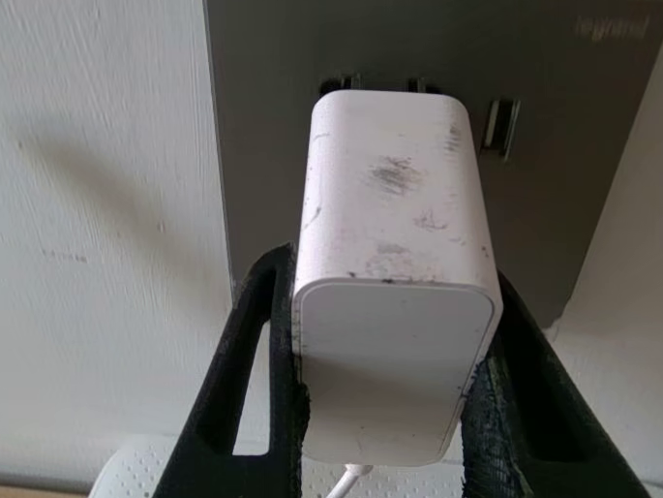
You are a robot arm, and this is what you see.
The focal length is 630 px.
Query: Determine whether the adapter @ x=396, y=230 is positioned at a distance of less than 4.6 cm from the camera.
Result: no
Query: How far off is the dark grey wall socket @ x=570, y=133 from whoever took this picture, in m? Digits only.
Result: 0.124
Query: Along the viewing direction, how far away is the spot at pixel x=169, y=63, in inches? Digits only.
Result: 5.3
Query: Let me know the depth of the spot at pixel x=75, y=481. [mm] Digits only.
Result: 228
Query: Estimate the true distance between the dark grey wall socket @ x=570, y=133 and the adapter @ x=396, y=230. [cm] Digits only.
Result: 5.2
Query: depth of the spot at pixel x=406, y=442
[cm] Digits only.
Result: 11.3
